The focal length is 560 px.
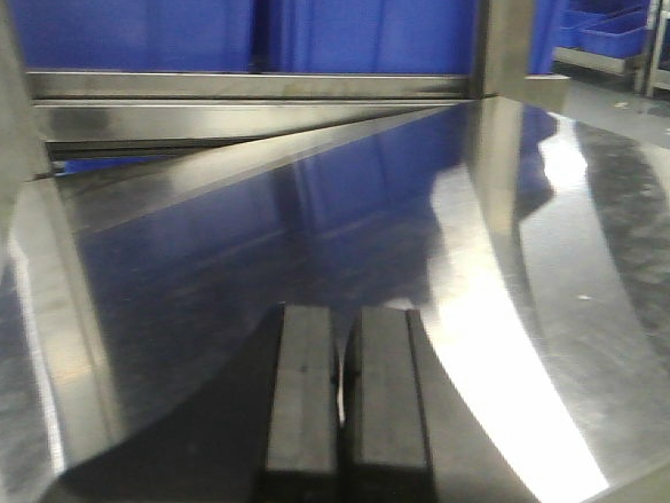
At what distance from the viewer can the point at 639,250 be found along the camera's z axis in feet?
1.364

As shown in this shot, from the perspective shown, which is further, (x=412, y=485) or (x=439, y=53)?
(x=439, y=53)

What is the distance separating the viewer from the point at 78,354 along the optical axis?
1.043 feet

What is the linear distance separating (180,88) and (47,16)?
15.5 cm

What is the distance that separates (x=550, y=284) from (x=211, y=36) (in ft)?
1.638

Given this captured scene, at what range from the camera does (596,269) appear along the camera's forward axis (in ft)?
1.290

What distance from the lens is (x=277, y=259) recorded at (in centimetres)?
41.2

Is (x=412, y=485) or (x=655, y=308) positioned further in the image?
(x=655, y=308)

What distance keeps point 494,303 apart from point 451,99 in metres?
0.481

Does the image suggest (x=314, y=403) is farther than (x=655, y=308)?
No

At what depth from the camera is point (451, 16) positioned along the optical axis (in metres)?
0.744

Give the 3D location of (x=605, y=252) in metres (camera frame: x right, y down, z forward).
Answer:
(0.194, 0.001, 0.413)

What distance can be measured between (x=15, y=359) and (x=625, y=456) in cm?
30.9

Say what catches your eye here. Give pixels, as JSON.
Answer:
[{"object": "steel cart deck", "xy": [489, 235]}]

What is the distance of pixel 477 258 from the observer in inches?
16.10

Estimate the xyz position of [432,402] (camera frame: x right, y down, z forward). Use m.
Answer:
(0.014, 0.022, 0.085)

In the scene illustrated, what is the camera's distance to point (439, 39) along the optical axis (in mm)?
756

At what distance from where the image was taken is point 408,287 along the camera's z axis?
37.6 centimetres
